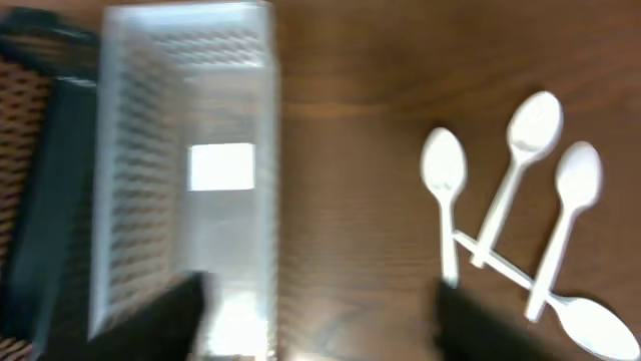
If I add a logo on one half, which half makes it overlap the white spoon @ 579,163, left or right?
=> right
Turn this photo upside down. Is the white spoon @ 579,163 then to the right or left of the gripper?
=> left
